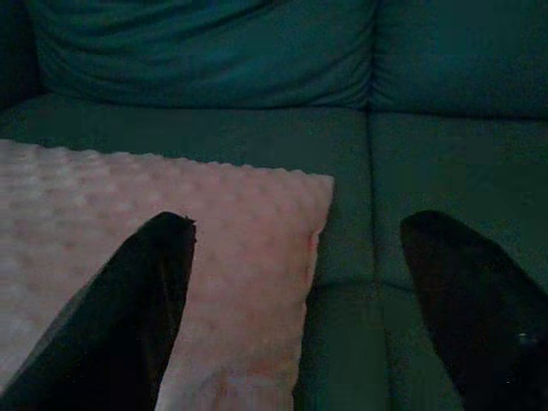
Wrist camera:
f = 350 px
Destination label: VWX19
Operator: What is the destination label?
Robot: The destination label is VWX19.
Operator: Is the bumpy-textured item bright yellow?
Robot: No, the bumpy-textured item is pale pink.
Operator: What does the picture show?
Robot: A dim view of a dark teal couch with a bumpy pink pillow or blanket on it, and two dark gripper fingers at the lower edges.
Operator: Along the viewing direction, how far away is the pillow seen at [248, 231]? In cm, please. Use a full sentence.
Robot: From where the picture was taken, the pillow seen at [248, 231] is about 20.8 centimetres away.
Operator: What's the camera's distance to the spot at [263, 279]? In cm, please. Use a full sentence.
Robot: The spot at [263, 279] sits 19.0 centimetres from the camera.
